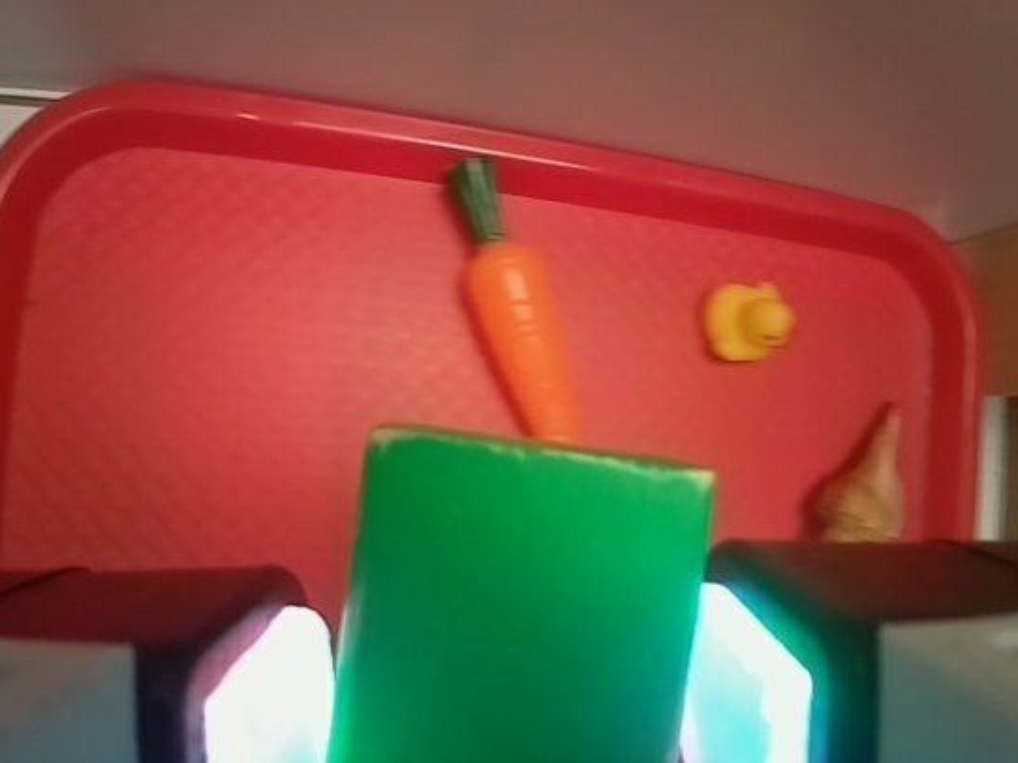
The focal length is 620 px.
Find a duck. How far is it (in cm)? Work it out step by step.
Position in the image: (746, 324)
Opposite edges: (703, 322), (793, 322)
Size in pixels = 793 − 703 = 90 px
True size ≈ 3.5 cm
Distance = focal length × true size ÷ size in pixels = 620 × 3.5 ÷ 90 = 24.1 cm
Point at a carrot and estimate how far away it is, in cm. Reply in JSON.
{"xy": [519, 320], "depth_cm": 23.0}
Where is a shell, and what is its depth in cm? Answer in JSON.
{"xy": [863, 483], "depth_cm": 25.9}
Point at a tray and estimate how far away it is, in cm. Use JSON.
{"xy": [19, 224], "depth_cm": 20.8}
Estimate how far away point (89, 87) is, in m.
0.213
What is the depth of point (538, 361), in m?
0.232
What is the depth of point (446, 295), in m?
0.242
